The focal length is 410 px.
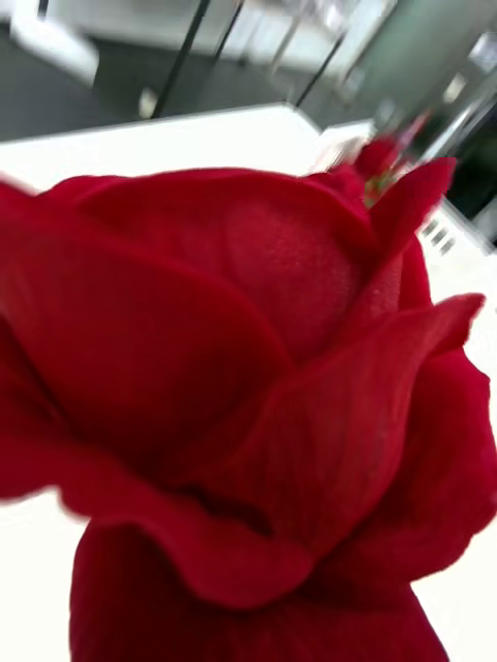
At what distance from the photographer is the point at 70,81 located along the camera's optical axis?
72.81 inches

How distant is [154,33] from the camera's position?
8.010 ft

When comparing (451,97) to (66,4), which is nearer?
(66,4)

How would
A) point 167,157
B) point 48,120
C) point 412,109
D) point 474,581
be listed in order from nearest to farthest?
point 474,581
point 167,157
point 48,120
point 412,109

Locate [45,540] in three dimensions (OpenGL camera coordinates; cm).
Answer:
(-12.1, -12.6, -24.2)

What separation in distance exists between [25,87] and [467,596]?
82.61 inches

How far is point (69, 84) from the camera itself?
72.41 inches

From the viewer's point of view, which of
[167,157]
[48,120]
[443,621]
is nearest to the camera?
[443,621]

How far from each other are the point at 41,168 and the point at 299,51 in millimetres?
4337

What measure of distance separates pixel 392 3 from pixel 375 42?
0.368m

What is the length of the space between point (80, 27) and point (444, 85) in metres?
4.052

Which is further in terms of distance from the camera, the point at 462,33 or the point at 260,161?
the point at 462,33

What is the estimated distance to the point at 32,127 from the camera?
5.046 ft

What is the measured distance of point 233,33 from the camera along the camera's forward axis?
3065mm

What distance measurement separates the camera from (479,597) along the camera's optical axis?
0.407m

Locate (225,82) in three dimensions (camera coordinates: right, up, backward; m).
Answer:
(-0.155, 1.826, -2.945)

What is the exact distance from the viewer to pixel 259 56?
3508 mm

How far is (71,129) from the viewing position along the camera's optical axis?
5.478ft

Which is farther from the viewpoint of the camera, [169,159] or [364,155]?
[364,155]

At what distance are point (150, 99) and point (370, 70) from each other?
372.0 cm

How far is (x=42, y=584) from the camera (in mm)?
230

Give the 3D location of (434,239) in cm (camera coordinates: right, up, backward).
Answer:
(37.1, 18.2, -79.9)
